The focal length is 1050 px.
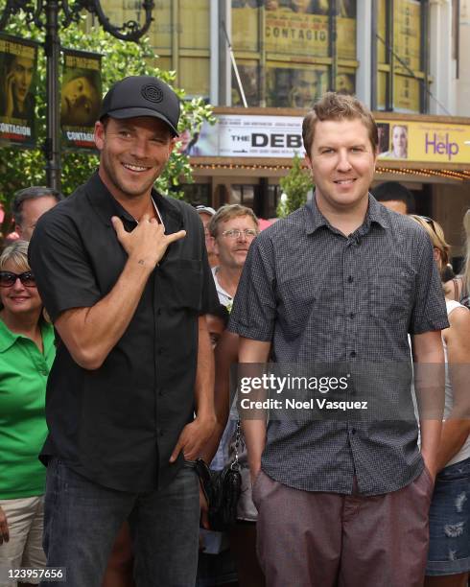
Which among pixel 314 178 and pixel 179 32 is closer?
pixel 314 178

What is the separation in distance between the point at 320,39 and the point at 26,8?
63.4 feet

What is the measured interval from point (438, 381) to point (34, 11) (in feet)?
24.8

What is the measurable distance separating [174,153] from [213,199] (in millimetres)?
11495

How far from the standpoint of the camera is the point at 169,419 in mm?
3457

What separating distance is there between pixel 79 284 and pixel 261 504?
0.91m

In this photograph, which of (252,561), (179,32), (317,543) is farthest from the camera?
(179,32)

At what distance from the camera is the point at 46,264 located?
335 centimetres

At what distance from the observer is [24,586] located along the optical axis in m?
4.86

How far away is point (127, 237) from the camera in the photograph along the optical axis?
3.41 meters

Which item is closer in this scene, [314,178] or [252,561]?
[314,178]

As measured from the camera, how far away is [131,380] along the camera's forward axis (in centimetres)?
337

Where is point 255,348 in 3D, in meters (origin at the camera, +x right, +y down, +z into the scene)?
(0.07, 0.19, 3.52)

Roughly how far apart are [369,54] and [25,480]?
2542 cm

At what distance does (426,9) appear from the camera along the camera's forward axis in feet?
101

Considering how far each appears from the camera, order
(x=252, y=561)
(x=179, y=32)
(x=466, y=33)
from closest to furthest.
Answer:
(x=252, y=561) < (x=179, y=32) < (x=466, y=33)

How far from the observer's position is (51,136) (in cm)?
967

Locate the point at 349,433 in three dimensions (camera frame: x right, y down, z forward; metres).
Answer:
(0.37, 0.44, 3.34)

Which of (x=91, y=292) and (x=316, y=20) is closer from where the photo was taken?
(x=91, y=292)

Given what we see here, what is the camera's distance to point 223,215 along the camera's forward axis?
5.96 m

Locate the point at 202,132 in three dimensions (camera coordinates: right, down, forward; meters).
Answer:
(-0.71, -3.56, 23.19)

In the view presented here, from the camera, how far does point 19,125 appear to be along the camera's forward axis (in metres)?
10.5

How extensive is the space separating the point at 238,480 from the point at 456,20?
29.9 metres
